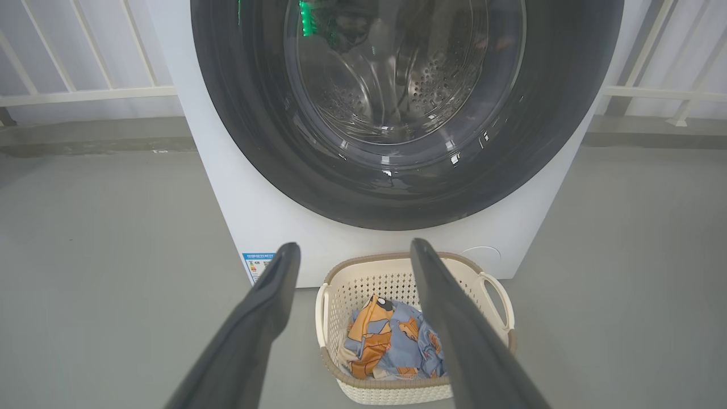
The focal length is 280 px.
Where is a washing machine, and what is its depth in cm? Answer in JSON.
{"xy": [389, 114], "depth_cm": 43.2}
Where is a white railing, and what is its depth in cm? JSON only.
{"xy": [74, 95], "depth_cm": 103.7}
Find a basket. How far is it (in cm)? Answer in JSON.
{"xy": [375, 274], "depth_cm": 53.8}
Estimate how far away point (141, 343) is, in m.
0.510
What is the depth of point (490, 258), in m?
0.565
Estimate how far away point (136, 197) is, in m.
0.884
